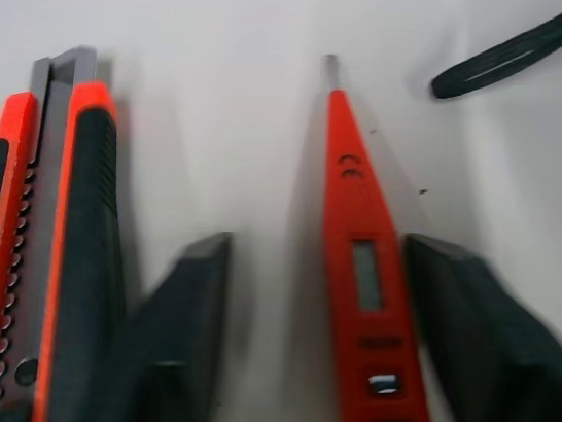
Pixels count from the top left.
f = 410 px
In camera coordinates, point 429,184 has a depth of 0.11 m.
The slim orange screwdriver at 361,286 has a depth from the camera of 0.09 m.
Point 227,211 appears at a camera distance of 0.11 m.
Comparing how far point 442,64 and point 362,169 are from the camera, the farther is point 442,64.
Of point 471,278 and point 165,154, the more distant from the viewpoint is point 165,154.
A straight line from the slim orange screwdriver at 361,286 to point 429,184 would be 0.04 m long.
